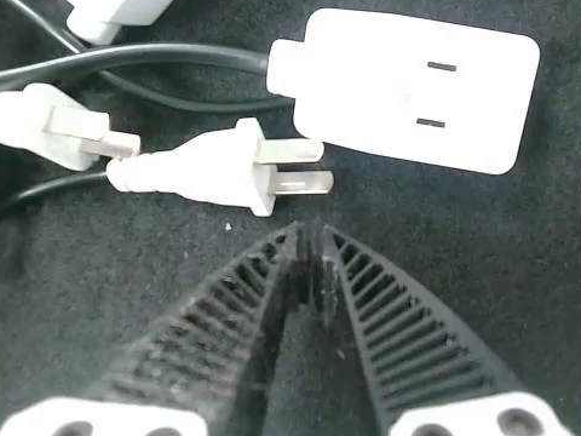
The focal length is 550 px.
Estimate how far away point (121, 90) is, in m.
0.141
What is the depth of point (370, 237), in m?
0.134
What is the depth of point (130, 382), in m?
0.084
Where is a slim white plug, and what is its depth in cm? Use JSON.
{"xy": [40, 120], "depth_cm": 12.0}
